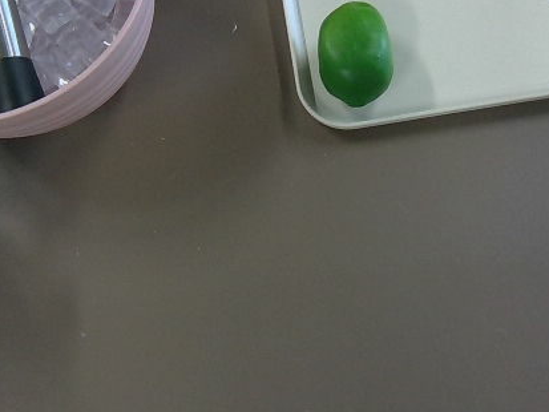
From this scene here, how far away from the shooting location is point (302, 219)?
0.40 meters

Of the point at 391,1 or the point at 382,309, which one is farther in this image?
the point at 391,1

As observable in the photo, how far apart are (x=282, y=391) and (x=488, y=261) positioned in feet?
0.49

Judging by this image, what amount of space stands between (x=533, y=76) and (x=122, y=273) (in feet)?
1.00

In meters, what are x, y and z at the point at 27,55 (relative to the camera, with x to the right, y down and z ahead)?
(-0.143, -0.087, 0.357)

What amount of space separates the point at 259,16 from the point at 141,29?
4.38 inches

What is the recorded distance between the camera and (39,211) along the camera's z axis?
0.42 m

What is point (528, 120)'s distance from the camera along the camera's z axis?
407 millimetres

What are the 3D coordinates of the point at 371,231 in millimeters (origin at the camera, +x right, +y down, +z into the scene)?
(62, 17, 396)

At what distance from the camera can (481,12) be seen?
0.43 m

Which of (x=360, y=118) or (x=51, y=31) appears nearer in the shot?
(x=51, y=31)

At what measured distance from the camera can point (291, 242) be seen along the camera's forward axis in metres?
0.40

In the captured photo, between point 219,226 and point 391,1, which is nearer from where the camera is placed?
point 219,226

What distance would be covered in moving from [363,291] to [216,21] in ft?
0.72

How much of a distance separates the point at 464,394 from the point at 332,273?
104mm

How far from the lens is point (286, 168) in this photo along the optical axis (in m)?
0.41

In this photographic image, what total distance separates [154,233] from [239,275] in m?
0.06

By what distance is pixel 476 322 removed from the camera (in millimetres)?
377

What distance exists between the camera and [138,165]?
0.42 m

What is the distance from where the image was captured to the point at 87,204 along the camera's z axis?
41.8 cm

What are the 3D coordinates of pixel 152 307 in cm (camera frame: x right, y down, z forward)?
(-7.7, 6.4, 39.6)
